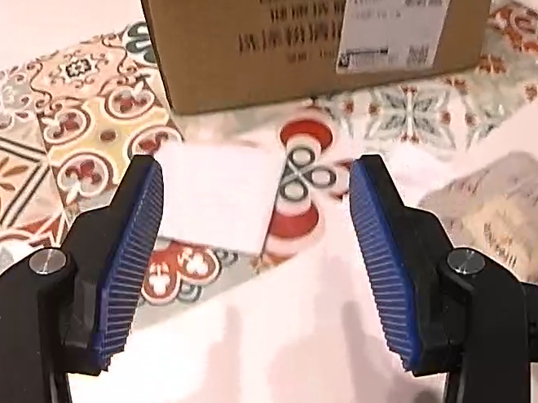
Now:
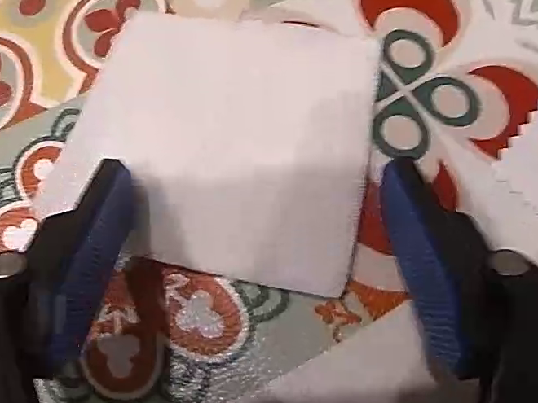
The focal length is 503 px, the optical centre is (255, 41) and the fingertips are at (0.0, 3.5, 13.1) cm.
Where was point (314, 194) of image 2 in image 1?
[249, 216]
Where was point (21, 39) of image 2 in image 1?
[104, 153]
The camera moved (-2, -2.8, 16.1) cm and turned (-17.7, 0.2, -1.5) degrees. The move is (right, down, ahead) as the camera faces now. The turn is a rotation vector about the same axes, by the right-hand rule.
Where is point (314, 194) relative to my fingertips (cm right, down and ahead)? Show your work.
In image 1: (249, 216)
Lens distortion: small
Without the rotation = (249, 216) rotated by (17.7, -0.2, 1.5) degrees = (245, 54)
Disparity in y = 54 − 194 = -140 px
Pixels from centre = 54 − 41 = 13 px
Depth = (focal length × move down − pixels from centre × move ahead) / disparity = (503 × (-2.8) − 13 × 16.1) / (-140) = (-1408.4 − 209.3) / (-140) = -1617.7 / (-140) = 11.6 cm
Right of the camera ≈ 1.4 cm
Down from the camera ≈ 3.7 cm
From the fingertips = (right, down, depth) − fingertips = (1.4, 3.7, 11.6) − (0.0, 3.5, 13.1) = (1.4, 0.2, -1.5) cm
Is that point where the fingertips would close? yes
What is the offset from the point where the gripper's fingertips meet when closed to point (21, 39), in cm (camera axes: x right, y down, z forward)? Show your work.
In image 1: (104, 153)
Lens distortion: large, but it has little effect on this depth
Without the rotation = (104, 153) rotated by (17.7, -0.2, 1.5) degrees = (104, -8)
Disparity in x = 104 − 21 = 83 px
Pixels from centre = 104 − 255 = -151 px
Depth = (focal length × move right − pixels from centre × move ahead) / disparity = (503 × (-2) − (-151) × 16.1) / 83 = (-1006 − (-2431.1)) / 83 = 1425.1 / 83 = 17.2 cm
Right of the camera ≈ -8.7 cm
Down from the camera ≈ -0.1 cm
From the fingertips = (right, down, depth) − fingertips = (-8.7, -0.1, 17.2) − (0.0, 3.5, 13.1) = (-8.7, -3.6, 4.1) cm
Is that point where the fingertips would close? no
